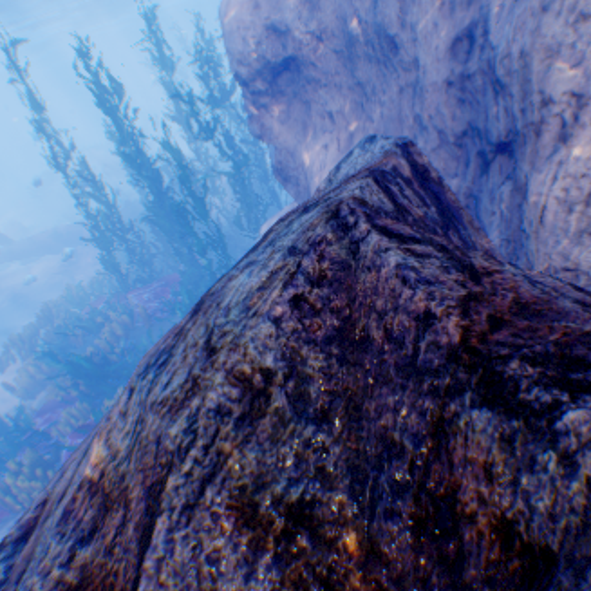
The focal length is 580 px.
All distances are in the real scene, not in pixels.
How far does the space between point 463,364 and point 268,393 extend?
733 mm

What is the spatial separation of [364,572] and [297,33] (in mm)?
8859

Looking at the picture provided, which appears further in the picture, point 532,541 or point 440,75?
point 440,75

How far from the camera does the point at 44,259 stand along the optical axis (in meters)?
28.4

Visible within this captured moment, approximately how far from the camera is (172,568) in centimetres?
205

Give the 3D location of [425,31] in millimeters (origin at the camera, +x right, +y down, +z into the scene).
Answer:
(1681, -3391, 7147)

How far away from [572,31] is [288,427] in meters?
4.25

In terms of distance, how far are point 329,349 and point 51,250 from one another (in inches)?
1122

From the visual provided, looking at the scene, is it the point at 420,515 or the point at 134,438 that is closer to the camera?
the point at 420,515

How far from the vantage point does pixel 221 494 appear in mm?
2083

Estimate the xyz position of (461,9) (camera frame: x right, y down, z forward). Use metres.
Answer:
(1.97, -3.38, 6.55)

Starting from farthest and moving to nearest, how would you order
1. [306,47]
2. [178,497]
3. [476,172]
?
[306,47] → [476,172] → [178,497]

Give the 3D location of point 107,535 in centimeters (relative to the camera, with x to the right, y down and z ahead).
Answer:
(-76, 98, 248)

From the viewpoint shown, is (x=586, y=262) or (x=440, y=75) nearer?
(x=586, y=262)

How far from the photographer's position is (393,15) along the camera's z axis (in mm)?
7572

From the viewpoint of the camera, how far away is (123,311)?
15320 millimetres

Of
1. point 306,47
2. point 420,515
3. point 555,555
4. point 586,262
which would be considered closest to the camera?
point 555,555

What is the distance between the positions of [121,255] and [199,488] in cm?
2220

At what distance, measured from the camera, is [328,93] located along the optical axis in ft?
31.2

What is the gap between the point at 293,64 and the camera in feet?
31.5

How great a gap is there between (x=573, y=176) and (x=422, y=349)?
338cm

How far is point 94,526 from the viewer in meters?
2.56

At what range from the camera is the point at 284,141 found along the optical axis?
33.9 feet
